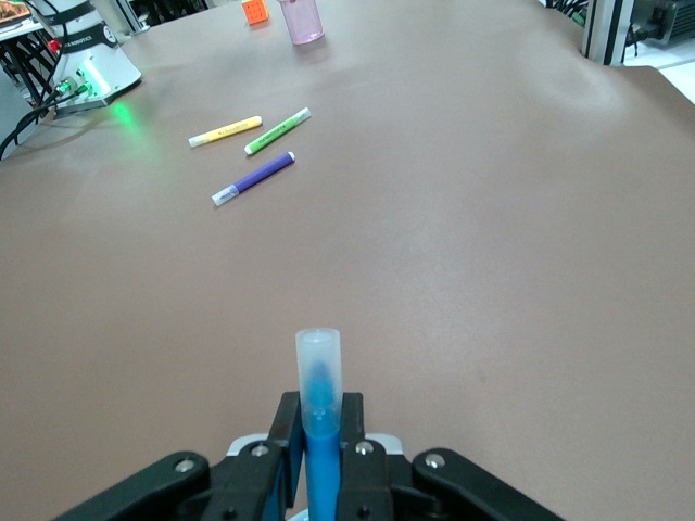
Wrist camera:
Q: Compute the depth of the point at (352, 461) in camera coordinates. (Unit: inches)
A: I'd estimate 4.4in.
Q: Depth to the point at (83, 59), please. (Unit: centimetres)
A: It's about 98.2cm away.
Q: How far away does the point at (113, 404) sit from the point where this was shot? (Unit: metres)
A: Depth: 0.386m.
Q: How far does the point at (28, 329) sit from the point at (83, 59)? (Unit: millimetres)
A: approx 785mm
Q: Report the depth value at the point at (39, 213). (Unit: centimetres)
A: About 69.8cm.
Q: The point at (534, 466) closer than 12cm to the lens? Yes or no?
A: no
